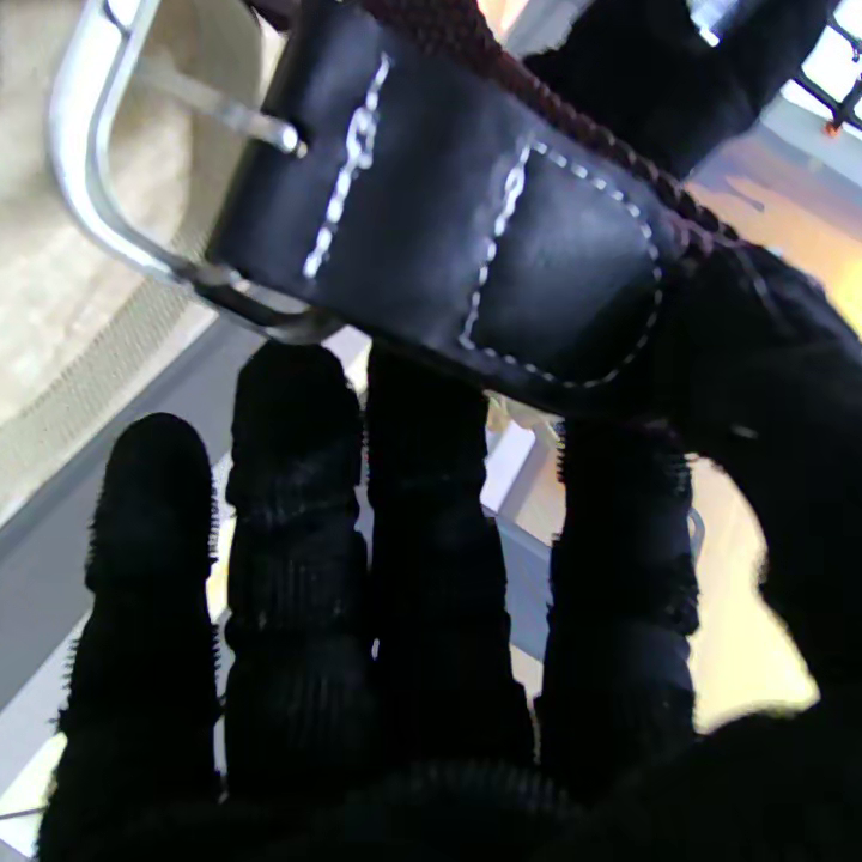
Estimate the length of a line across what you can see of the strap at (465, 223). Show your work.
Physical size: about 3.1 cm
Edges: (409, 350), (520, 103)
Size in the image = sqrt((520 - 409)^2 + (350 - 103)^2) = 271 px
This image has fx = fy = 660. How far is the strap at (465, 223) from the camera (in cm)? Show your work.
Depth = focal length * physical size / size in the image = 660 * 3.1 / 271 = 7.5 cm
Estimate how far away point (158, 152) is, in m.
0.318
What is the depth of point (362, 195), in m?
0.072
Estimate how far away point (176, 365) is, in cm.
51.9
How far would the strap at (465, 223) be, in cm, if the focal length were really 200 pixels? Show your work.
Depth = focal length * physical size / size in the image = 200 * 3.1 / 271 = 2.3 cm
